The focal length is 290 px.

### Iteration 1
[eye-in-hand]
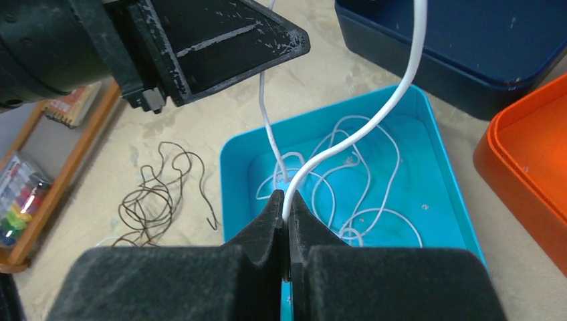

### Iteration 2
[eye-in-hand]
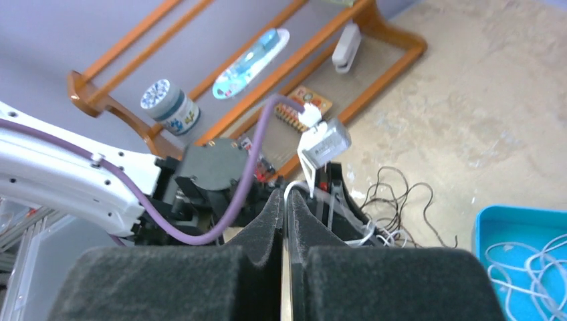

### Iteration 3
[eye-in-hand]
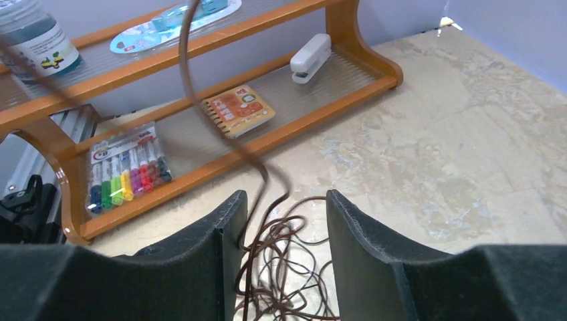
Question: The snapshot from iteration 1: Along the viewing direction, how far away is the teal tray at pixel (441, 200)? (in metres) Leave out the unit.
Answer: 0.240

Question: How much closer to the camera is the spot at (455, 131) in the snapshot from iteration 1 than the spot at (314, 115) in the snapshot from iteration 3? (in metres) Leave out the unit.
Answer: 0.155

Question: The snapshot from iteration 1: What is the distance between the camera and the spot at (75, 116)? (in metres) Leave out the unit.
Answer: 0.434

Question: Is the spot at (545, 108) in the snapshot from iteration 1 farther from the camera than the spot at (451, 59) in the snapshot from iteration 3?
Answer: no

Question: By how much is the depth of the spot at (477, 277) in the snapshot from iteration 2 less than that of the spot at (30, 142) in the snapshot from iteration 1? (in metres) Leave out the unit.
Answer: 0.457

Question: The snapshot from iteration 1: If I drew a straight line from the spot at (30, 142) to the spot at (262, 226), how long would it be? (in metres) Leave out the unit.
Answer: 0.587

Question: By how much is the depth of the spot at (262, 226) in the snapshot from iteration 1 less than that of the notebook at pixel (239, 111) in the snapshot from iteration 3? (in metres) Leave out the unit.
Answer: 0.339

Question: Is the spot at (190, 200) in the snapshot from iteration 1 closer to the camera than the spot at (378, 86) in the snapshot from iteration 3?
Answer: yes

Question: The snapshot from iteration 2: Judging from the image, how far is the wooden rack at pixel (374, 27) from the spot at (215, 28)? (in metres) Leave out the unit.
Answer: 0.325

